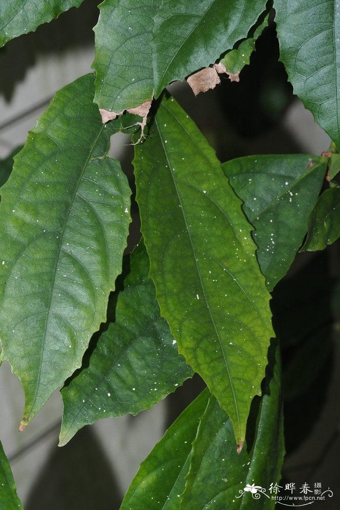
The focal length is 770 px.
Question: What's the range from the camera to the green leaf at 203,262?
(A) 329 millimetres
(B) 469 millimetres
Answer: (A)

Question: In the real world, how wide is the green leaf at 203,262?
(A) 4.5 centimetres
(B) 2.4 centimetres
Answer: (A)

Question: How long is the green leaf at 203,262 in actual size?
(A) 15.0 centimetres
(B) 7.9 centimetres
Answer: (A)

